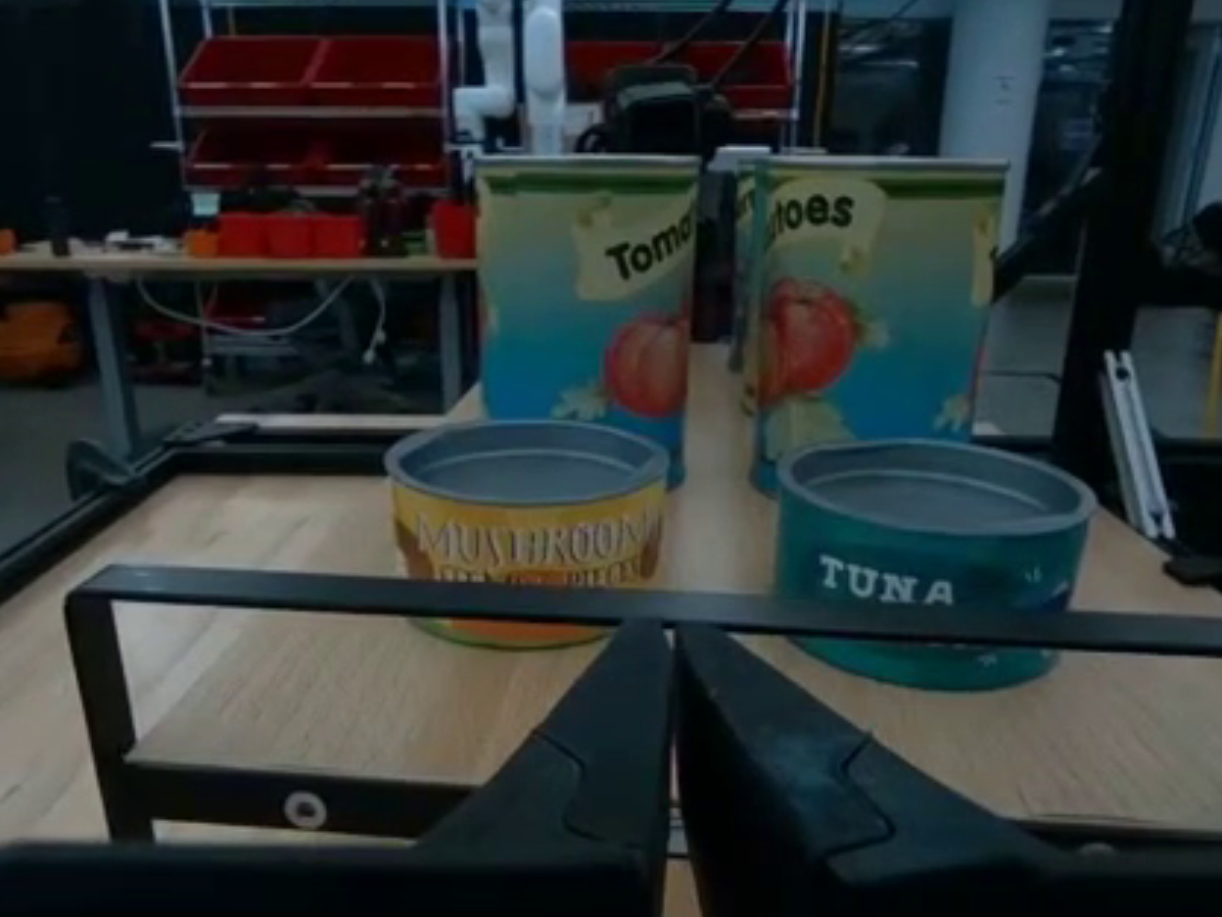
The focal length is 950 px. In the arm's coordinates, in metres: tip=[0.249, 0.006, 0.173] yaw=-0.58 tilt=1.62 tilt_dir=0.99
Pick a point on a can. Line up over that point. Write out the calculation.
Can: at (524, 498)
Going straight down, the gripper lands: below the picture
Offset right in the picture ≈ -0.027 m
Offset up in the picture ≈ 0.104 m
Picture right, in the arm's axes = (cos(yaw), sin(yaw)) = (cos(-0.58), sin(-0.58)) = (0.836, -0.548)
Picture up, in the arm's axes = (-sin(yaw), cos(yaw)) = (0.548, 0.836)
Move = offset right * picture right + offset up * picture up = -0.027 * (0.836, -0.548) + 0.104 * (0.548, 0.836) = (0.034, 0.102) m
Target = tip + move = (0.249, 0.006) + (0.034, 0.102) = (0.283, 0.108) m
Length of the move = sqrt(0.034^2 + 0.102^2) = 0.108 m
Lined up before moving (within 0.02 m)? 0.108 >= 0.02, so no
